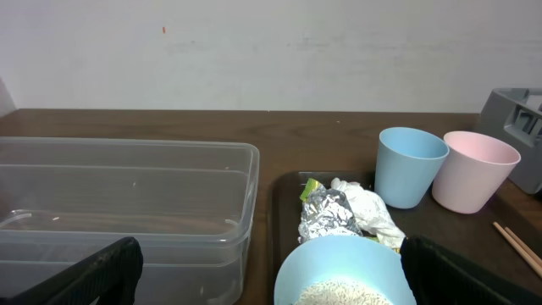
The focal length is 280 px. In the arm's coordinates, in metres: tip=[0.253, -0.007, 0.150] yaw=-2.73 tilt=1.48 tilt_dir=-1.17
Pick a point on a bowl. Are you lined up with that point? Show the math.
Bowl: at (332, 257)
Going straight down, the gripper lands: below the picture
Gap right in the picture ≈ 0.060 m
Gap up in the picture ≈ 0.099 m
Picture right, in the arm's axes = (cos(yaw), sin(yaw)) = (cos(-2.73), sin(-2.73)) = (-0.916, -0.400)
Picture up, in the arm's axes = (-sin(yaw), cos(yaw)) = (0.400, -0.916)
Move = gap right * picture right + gap up * picture up = 0.060 * (-0.916, -0.400) + 0.099 * (0.400, -0.916) = (-0.015, -0.115) m
New position = tip + move = (0.253, -0.007) + (-0.015, -0.115) = (0.238, -0.122) m
Length of the move = sqrt((-0.015)^2 + (-0.115)^2) = 0.116 m
Lined up (within 0.02 m)? 0.116 >= 0.02, so no
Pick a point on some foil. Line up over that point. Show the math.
Foil: at (328, 219)
Going straight down, the gripper lands: below the picture
Gap right in the picture ≈ 0.066 m
Gap up in the picture ≈ 0.150 m
Picture right, in the arm's axes = (cos(yaw), sin(yaw)) = (cos(-2.73), sin(-2.73)) = (-0.916, -0.400)
Picture up, in the arm's axes = (-sin(yaw), cos(yaw)) = (0.400, -0.916)
Move = gap right * picture right + gap up * picture up = 0.066 * (-0.916, -0.400) + 0.150 * (0.400, -0.916) = (0.000, -0.164) m
New position = tip + move = (0.253, -0.007) + (0.000, -0.164) = (0.253, -0.171) m
Length of the move = sqrt(0.000^2 + (-0.164)^2) = 0.164 m
Already lined up (within 0.02 m)? 0.164 >= 0.02, so no
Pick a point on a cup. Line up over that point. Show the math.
Cup: at (407, 160)
Going straight down, the gripper lands: below the picture
Gap right in the picture ≈ 0.151 m
Gap up in the picture ≈ 0.187 m
Picture right, in the arm's axes = (cos(yaw), sin(yaw)) = (cos(-2.73), sin(-2.73)) = (-0.916, -0.400)
Picture up, in the arm's axes = (-sin(yaw), cos(yaw)) = (0.400, -0.916)
Move = gap right * picture right + gap up * picture up = 0.151 * (-0.916, -0.400) + 0.187 * (0.400, -0.916) = (-0.064, -0.232) m
New position = tip + move = (0.253, -0.007) + (-0.064, -0.232) = (0.189, -0.239) m
Length of the move = sqrt((-0.064)^2 + (-0.232)^2) = 0.241 m
Already lined up (within 0.02 m)? 0.241 >= 0.02, so no
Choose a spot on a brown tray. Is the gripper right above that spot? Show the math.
Brown tray: at (466, 233)
Going straight down, the gripper lands: below the picture
Gap right in the picture ≈ 0.231 m
Gap up in the picture ≈ 0.157 m
Picture right, in the arm's axes = (cos(yaw), sin(yaw)) = (cos(-2.73), sin(-2.73)) = (-0.916, -0.400)
Picture up, in the arm's axes = (-sin(yaw), cos(yaw)) = (0.400, -0.916)
Move = gap right * picture right + gap up * picture up = 0.231 * (-0.916, -0.400) + 0.157 * (0.400, -0.916) = (-0.149, -0.236) m
New position = tip + move = (0.253, -0.007) + (-0.149, -0.236) = (0.104, -0.243) m
Length of the move = sqrt((-0.149)^2 + (-0.236)^2) = 0.279 m
Lined up (within 0.02 m)? 0.279 >= 0.02, so no
